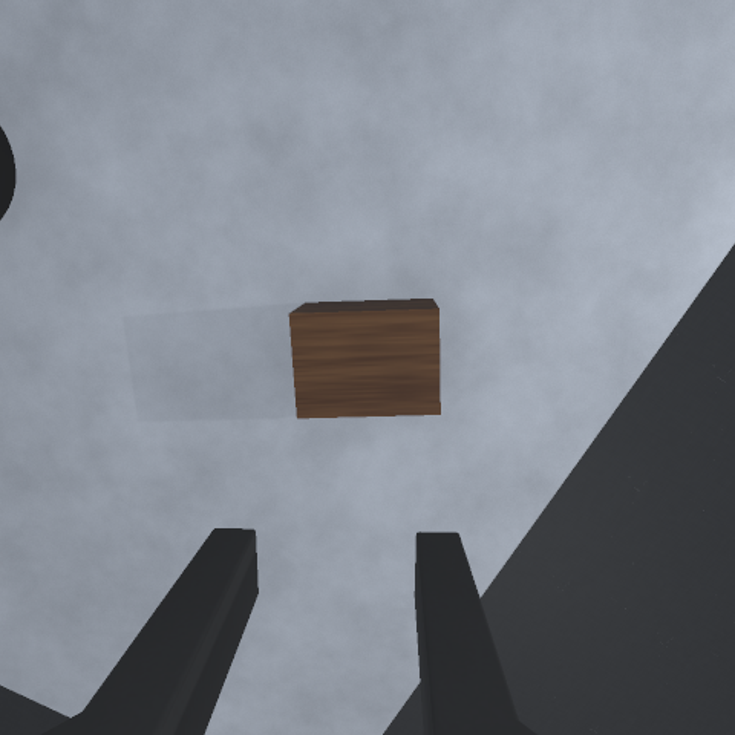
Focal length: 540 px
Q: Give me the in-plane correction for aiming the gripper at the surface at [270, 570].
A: 3 inches left and 7 inches down
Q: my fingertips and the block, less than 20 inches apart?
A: yes
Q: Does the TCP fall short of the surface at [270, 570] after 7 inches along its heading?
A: yes
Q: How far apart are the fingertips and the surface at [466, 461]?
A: 11 inches
